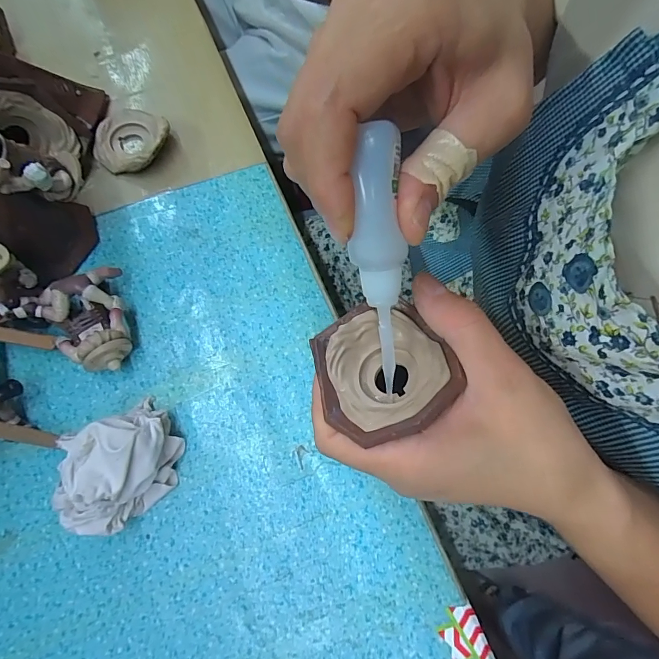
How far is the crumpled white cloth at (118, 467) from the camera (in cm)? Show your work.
Endpoints: (53, 507), (185, 441)
Real size ≈ 7.8 cm
Size in pixels = sqrt((185 - 53)^2 + (507 - 441)^2) = 148 px
Focal length ≈ 400 px
Depth = focal length * real size / size in pixels = 400 * 7.8 / 148 = 21.1 cm
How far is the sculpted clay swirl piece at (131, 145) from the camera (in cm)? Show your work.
Endpoints: (94, 138), (167, 138)
Real size ≈ 5.0 cm
Size in pixels = 167 - 94 = 73 px
Depth = focal length * real size / size in pixels = 400 * 5.0 / 73 = 27.4 cm
